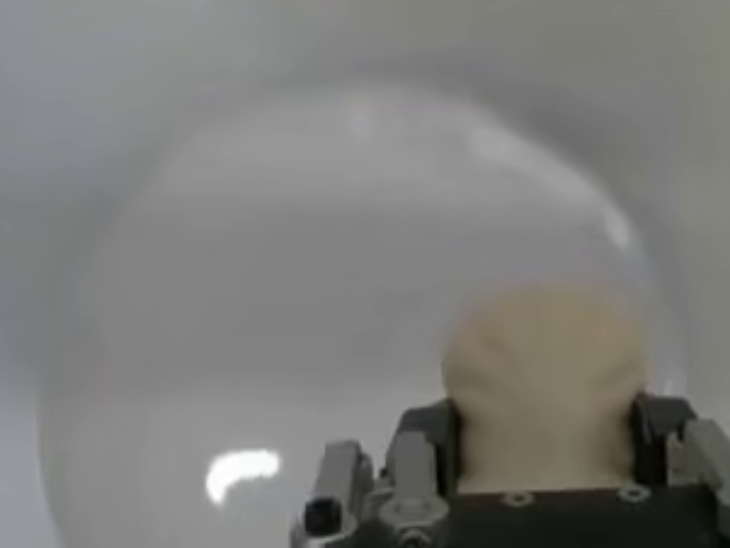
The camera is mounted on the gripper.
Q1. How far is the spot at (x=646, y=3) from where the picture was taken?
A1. 45.2cm

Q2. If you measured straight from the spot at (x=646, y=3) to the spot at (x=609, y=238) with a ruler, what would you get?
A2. 14.8cm

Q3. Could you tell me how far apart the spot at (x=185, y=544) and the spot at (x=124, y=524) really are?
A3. 3.0cm

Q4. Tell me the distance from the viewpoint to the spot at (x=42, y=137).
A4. 42.9cm

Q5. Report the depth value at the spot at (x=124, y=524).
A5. 41.5cm

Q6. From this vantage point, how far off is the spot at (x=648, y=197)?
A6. 44.3cm

